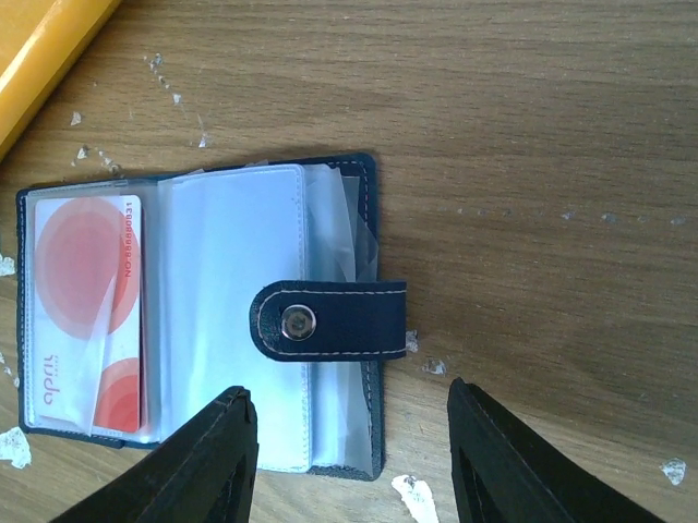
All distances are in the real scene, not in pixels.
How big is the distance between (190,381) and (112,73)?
0.13 m

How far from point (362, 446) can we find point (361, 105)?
0.11 metres

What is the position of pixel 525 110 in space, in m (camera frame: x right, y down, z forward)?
(0.050, -0.044, 0.122)

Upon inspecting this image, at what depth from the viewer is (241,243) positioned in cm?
13.5

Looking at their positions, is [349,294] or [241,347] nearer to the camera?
[349,294]

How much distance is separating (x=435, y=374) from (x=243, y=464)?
0.214 feet

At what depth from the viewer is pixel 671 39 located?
0.11m

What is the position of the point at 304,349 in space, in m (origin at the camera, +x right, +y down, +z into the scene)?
(-0.012, 0.023, 0.113)

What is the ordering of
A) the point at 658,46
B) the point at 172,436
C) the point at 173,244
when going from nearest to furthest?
the point at 172,436
the point at 658,46
the point at 173,244

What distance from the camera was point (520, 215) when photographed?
12.3 cm

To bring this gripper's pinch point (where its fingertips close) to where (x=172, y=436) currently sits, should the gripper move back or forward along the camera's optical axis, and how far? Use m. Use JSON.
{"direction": "back", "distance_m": 0.026}

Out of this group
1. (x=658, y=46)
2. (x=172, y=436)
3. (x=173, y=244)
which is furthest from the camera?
(x=173, y=244)

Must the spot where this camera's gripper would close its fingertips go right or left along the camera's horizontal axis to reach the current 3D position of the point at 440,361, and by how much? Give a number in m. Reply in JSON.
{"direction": "right", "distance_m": 0.027}

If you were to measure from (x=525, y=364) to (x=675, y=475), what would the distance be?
4.6 cm

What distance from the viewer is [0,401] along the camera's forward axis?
19.2 centimetres

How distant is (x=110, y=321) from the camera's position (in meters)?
0.15

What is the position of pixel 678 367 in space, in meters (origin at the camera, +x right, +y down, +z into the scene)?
(0.086, 0.027, 0.111)

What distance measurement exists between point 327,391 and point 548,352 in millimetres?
65

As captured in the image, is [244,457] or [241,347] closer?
[244,457]

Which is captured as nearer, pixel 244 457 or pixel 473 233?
pixel 244 457

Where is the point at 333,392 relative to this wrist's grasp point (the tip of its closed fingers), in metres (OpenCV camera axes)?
(-0.006, 0.006, 0.033)

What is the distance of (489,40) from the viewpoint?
0.410ft

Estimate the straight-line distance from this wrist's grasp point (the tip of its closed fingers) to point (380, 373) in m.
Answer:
0.04

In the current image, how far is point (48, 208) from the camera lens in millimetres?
165

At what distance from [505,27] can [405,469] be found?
0.14 meters

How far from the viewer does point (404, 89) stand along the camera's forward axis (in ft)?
0.44

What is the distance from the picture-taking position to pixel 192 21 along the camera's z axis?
0.518ft
